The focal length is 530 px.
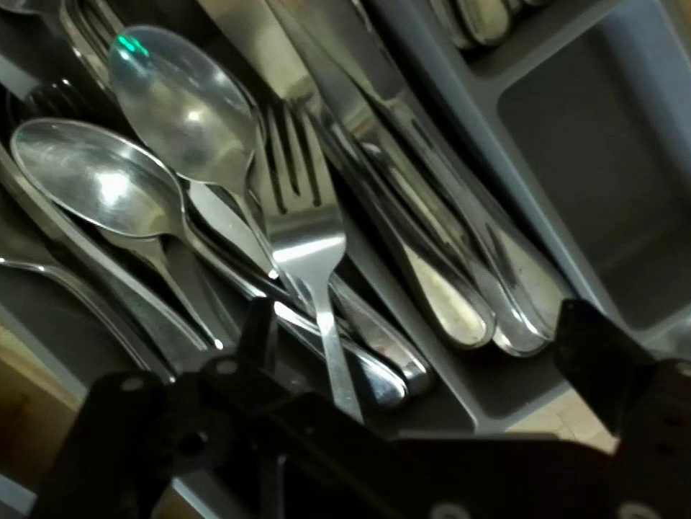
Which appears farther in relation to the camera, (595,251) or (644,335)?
(595,251)

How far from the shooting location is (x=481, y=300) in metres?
0.209

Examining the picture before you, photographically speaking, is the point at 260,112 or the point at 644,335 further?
the point at 644,335

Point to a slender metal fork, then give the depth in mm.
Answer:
(309, 234), 182 mm

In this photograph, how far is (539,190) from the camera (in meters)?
0.190

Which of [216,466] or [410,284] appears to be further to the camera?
[410,284]

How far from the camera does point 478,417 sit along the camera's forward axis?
0.708 feet

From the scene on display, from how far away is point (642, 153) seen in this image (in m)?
0.232

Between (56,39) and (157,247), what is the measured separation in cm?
8.5

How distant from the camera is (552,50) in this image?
7.06 inches

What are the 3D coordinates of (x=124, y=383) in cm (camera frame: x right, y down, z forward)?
(-4.4, 2.5, 10.3)

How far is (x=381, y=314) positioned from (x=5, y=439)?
197mm

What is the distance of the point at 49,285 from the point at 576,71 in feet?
0.755

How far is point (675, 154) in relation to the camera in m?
0.222

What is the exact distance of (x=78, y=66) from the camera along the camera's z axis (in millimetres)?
187

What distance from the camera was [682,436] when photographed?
3.58 inches

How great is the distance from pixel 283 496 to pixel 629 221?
0.686 feet

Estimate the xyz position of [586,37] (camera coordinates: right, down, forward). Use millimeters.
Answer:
(93, -86, 211)
